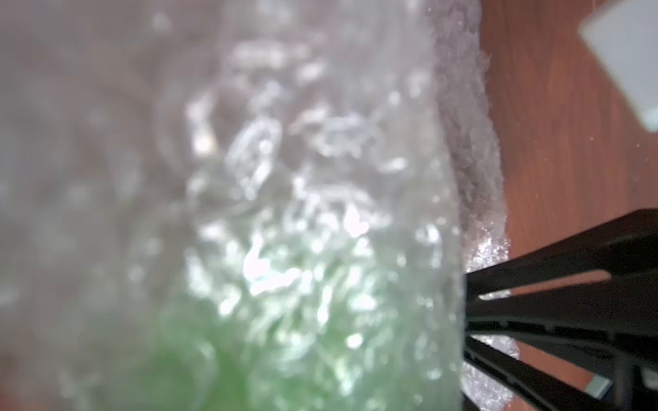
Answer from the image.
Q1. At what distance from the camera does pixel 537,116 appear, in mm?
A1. 187mm.

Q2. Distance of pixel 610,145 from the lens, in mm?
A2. 231mm.

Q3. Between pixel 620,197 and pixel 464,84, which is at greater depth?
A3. Pixel 620,197.

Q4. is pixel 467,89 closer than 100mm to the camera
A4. No.

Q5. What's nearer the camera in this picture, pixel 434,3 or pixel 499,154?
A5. Pixel 434,3.

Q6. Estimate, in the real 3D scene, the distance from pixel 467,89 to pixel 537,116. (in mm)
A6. 60mm.

